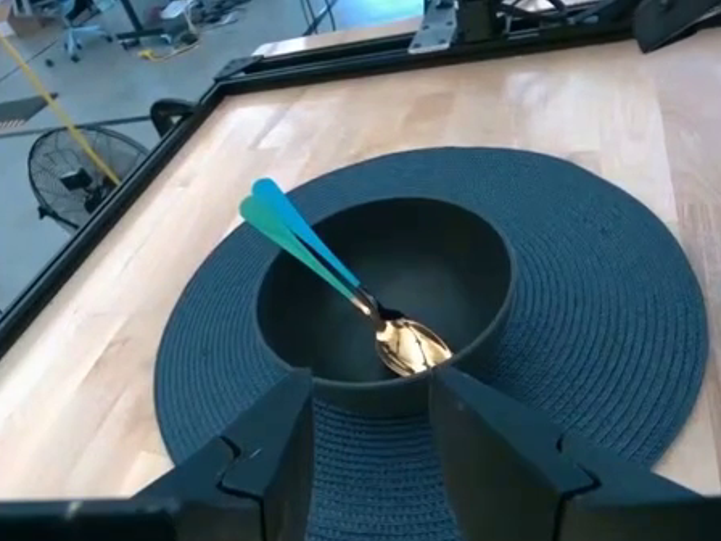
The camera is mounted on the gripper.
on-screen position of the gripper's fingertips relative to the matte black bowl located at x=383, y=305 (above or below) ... below
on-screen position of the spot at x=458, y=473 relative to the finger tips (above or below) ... below
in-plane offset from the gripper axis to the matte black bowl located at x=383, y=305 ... right 3.2 cm and down 7.1 cm
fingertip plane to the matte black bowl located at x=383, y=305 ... 22.9 cm
